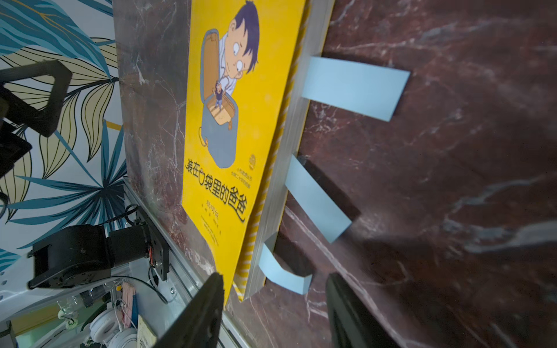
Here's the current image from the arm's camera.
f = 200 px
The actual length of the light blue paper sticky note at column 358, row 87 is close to 4.7 centimeters.
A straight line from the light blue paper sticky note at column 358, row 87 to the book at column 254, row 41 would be 6.8 centimeters long.
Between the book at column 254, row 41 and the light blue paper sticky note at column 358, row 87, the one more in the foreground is the light blue paper sticky note.
